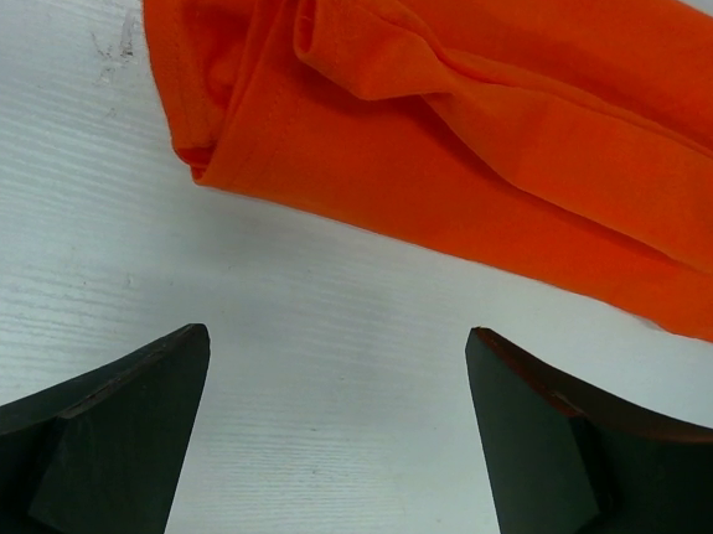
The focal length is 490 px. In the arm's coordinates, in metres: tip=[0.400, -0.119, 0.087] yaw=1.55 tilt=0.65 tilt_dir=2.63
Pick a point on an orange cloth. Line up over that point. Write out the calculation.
Orange cloth: pixel (544, 128)
Spot straight below the gripper: (288, 276)
Error right in the image ≈ 0.098 m
Error up in the image ≈ 0.061 m
Image right, in the arm's axes = (cos(yaw), sin(yaw)) = (cos(1.55), sin(1.55)) = (0.021, 1.000)
Image up, in the arm's axes = (-sin(yaw), cos(yaw)) = (-1.000, 0.021)
Move = error right · image right + error up · image up = 0.098 · (0.021, 1.000) + 0.061 · (-1.000, 0.021) = (-0.059, 0.099) m
New position = tip + move = (0.400, -0.119) + (-0.059, 0.099) = (0.341, -0.020) m
Length of the move = √((-0.059)² + 0.099²) = 0.115 m
Already lined up (within 0.02 m)? 0.115 ≥ 0.02, so no
